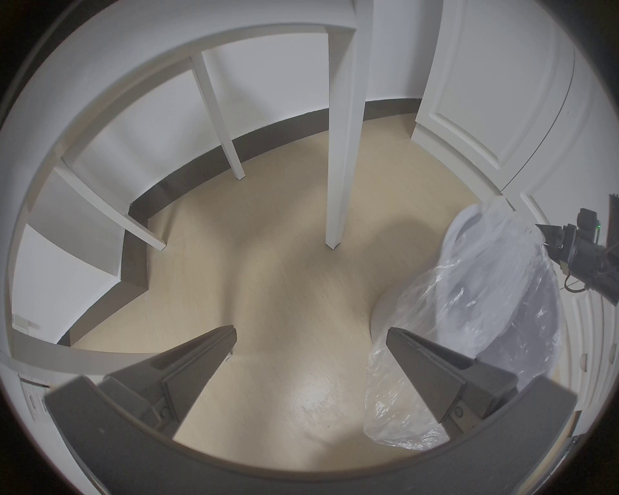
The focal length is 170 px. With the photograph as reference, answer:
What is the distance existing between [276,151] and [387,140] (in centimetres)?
42.1

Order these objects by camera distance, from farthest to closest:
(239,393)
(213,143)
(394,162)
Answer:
(394,162) > (213,143) > (239,393)

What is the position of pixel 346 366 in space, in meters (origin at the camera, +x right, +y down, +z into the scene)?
(0.070, 0.223, 0.268)

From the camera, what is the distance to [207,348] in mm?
64

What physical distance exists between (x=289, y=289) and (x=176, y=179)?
505 millimetres

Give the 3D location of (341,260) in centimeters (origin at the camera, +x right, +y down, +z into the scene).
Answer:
(6.9, 2.7, 35.8)

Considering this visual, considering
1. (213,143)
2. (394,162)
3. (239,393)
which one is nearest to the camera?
(239,393)

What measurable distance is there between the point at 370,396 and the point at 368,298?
0.645 ft

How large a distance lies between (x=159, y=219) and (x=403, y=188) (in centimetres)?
78.6

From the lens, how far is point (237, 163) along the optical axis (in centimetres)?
43.7

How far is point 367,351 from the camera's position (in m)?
0.28

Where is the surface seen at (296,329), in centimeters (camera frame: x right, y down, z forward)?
(-2.4, 15.8, 30.5)

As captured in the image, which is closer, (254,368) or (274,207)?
(254,368)

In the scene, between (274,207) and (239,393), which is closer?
(239,393)

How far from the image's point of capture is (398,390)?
23.6 cm

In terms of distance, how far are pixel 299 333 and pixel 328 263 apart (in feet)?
0.51

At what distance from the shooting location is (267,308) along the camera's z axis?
12.77 inches

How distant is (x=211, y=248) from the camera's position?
38.9 centimetres

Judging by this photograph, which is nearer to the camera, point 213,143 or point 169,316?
point 169,316

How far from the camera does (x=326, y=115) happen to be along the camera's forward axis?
0.54 metres

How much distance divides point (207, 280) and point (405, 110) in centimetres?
111.7

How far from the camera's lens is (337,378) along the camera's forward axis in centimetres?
26.0

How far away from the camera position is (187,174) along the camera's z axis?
44.3 cm
